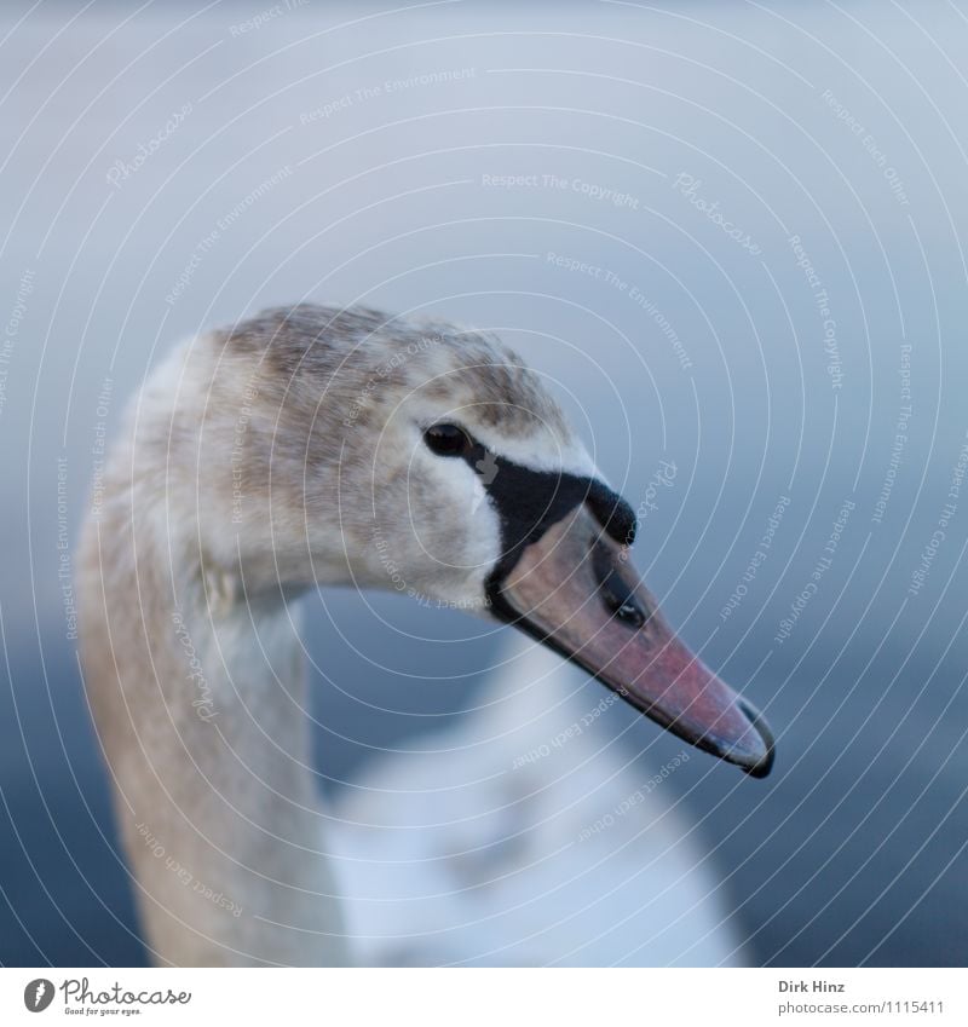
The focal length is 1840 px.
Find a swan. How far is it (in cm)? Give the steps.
Location: (415, 521)
Opposite edges: (197, 338), (565, 962)
Apparent span = sqrt((565 - 197)^2 + (962 - 338)^2) = 724 px
Physical span: about 19.0 cm
Depth = focal length * physical span / apparent span = 1840 * 19.0 / 724 = 48.3 cm
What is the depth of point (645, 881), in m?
0.633
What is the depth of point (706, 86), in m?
0.545
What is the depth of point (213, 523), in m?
0.474
